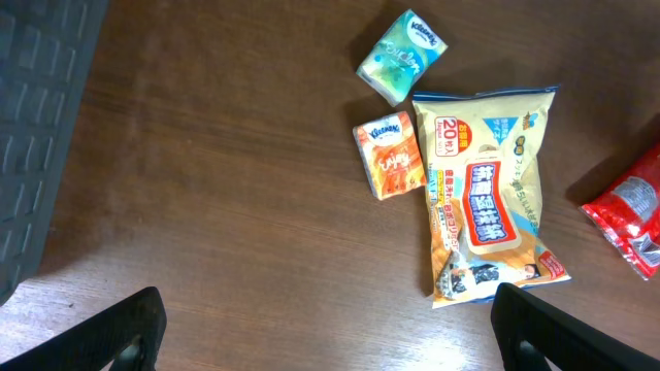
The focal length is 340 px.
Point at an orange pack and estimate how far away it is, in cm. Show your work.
Location: (386, 139)
Edges: (379, 119), (403, 193)
Size in pixels = √((403 − 379)² + (193 − 119)²) = 78 px
True size ≈ 7.4 cm
Distance from the camera = focal length × true size ÷ size in pixels = 340 × 7.4 ÷ 78 = 32.3 cm
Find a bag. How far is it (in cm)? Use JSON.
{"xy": [622, 211], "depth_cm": 34.9}
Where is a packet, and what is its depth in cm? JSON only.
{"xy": [482, 130], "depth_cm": 31.9}
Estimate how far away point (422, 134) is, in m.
0.324
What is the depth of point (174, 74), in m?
0.316
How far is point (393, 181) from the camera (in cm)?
32.1
